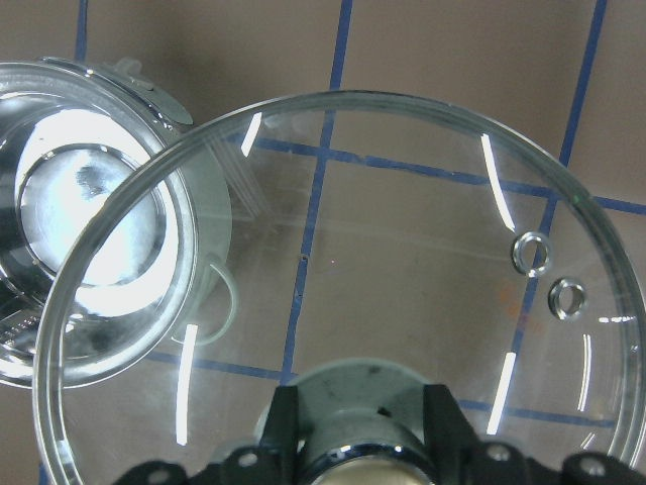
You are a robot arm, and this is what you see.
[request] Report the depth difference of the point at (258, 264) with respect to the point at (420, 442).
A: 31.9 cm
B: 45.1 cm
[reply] A
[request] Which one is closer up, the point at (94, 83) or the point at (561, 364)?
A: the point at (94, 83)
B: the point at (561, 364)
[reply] A
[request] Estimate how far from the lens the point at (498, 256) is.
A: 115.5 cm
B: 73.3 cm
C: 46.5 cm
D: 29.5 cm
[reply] C
